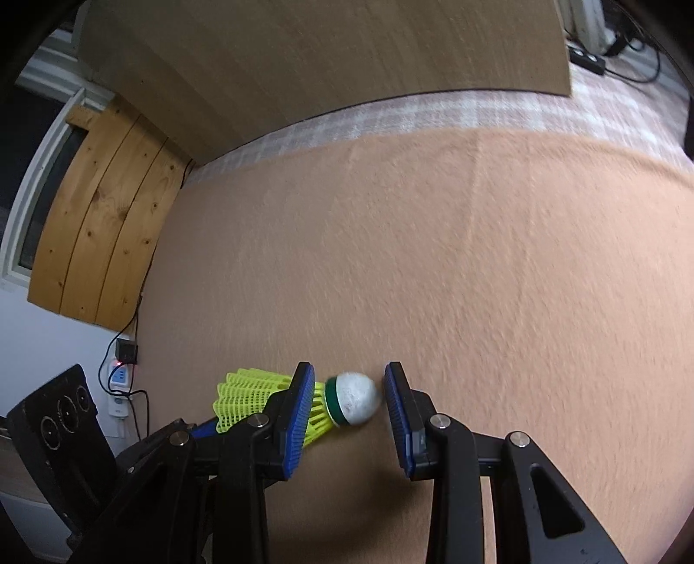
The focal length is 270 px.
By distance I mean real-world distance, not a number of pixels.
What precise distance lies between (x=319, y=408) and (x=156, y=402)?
0.324 m

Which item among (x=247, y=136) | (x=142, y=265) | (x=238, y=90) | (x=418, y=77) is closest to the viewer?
(x=418, y=77)

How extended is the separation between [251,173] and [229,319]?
179 millimetres

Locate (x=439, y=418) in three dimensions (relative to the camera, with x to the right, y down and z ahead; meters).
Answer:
(0.031, 0.040, 0.083)

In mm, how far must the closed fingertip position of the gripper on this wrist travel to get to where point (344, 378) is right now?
4

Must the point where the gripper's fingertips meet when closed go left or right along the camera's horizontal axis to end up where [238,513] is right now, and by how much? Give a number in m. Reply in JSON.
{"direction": "left", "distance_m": 0.027}

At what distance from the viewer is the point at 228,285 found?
0.245 metres

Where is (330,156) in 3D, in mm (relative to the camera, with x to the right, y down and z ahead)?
(-15, -126, 209)

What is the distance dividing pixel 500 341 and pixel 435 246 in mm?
62

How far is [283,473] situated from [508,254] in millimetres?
136

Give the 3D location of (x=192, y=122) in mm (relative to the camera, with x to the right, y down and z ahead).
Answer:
(-246, -283, 301)

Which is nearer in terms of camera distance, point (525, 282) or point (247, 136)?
point (525, 282)

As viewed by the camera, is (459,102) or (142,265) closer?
(459,102)

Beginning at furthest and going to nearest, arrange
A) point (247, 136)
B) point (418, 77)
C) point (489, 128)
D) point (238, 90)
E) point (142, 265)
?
1. point (142, 265)
2. point (247, 136)
3. point (238, 90)
4. point (418, 77)
5. point (489, 128)

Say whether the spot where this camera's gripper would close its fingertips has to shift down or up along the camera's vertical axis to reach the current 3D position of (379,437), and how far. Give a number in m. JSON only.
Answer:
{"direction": "down", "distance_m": 0.036}

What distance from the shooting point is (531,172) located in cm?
11.5

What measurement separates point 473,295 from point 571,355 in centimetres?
6.0

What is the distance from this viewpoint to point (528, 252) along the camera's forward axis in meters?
0.112

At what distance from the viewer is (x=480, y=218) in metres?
0.129

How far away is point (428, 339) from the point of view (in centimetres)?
13.1

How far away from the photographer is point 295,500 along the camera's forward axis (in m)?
0.146

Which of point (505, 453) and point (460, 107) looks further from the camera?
point (460, 107)

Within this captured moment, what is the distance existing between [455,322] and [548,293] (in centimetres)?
5.1

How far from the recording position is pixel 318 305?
0.578 ft

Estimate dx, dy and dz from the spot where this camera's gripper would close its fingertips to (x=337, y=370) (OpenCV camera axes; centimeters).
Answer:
(-0.7, 0.5, 2.7)

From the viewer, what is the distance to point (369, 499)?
4.78 inches

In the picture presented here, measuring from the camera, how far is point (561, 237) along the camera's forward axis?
0.102 metres
